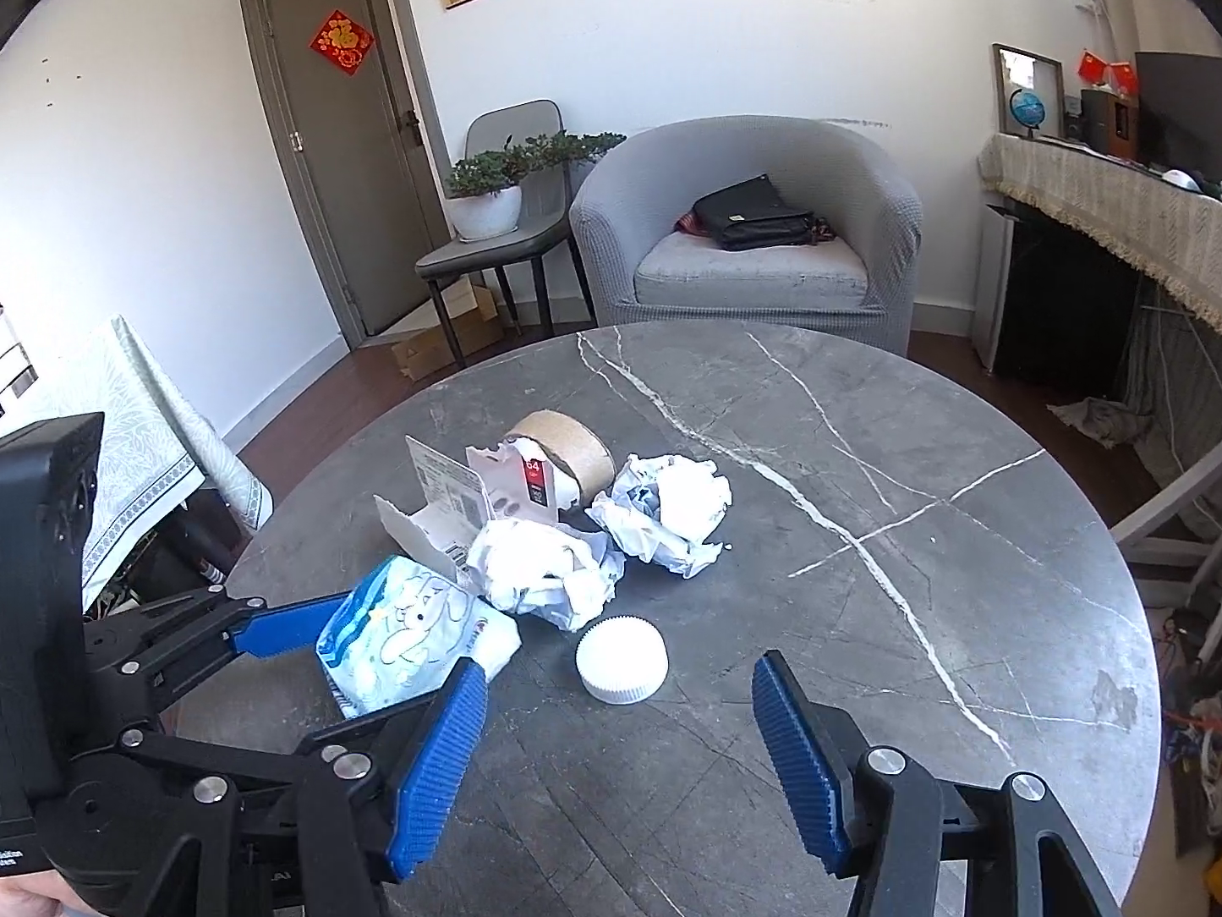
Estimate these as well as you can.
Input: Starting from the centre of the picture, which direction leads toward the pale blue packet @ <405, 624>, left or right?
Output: left
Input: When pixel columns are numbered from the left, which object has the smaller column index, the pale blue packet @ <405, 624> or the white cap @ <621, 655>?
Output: the pale blue packet
